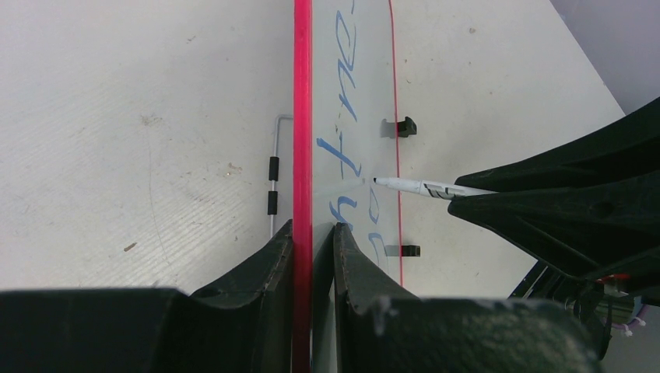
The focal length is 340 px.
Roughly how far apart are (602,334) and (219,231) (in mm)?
560

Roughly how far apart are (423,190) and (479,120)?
0.319 metres

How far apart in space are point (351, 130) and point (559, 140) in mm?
481

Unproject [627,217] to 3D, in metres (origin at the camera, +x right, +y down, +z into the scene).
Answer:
(0.121, 0.011, 0.134)

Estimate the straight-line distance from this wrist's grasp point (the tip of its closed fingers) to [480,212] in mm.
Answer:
105

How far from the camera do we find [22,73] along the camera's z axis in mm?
314

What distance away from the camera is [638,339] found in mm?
512

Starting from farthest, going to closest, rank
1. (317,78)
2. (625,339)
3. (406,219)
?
(625,339) → (406,219) → (317,78)

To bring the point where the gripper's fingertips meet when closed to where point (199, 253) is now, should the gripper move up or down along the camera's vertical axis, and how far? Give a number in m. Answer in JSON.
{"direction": "down", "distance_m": 0.047}

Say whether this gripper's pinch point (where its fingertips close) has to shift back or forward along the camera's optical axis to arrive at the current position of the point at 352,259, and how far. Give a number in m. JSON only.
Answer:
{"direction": "back", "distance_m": 0.052}

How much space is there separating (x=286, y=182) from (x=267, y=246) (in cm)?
27.2

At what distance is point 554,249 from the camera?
0.614 ft

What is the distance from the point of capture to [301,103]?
0.125 meters

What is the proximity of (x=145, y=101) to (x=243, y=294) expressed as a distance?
0.342 meters

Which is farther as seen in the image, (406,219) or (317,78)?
(406,219)

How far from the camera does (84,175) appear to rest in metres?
0.319

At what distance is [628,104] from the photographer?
0.598 m

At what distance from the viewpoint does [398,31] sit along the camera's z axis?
451mm

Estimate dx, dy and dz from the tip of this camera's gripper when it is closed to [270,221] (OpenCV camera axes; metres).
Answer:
(-0.058, 0.016, 0.218)

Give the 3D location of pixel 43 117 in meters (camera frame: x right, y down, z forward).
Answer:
(-0.269, -0.069, 0.315)

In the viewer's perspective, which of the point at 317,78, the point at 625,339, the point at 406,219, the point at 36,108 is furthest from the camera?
the point at 625,339

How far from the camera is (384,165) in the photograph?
0.304m

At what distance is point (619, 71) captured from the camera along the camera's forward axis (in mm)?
576

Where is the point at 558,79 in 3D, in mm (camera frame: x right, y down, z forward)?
(370, -179, 535)

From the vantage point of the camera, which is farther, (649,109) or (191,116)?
(191,116)

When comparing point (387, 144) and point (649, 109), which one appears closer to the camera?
point (649, 109)

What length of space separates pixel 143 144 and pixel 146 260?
117 mm
